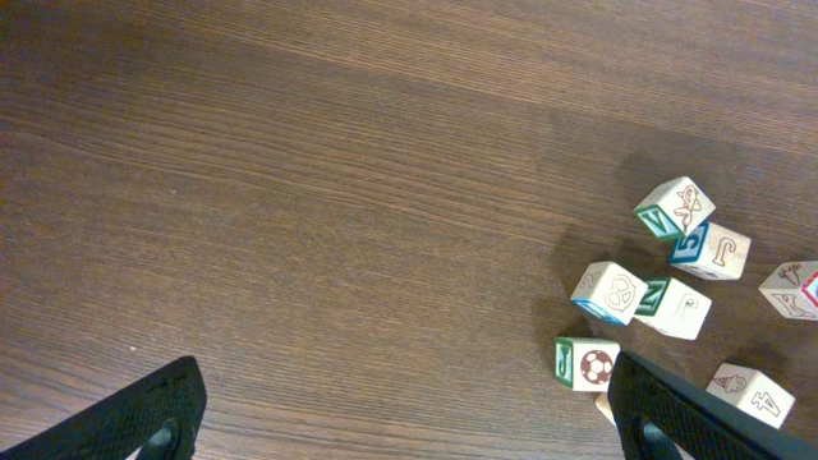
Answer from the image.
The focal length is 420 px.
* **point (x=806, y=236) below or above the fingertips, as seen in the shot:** above
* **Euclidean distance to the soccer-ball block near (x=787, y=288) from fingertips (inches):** 13
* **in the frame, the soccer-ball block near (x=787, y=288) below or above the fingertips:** above
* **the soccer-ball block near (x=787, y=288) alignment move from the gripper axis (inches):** 10 to the right and 3 down
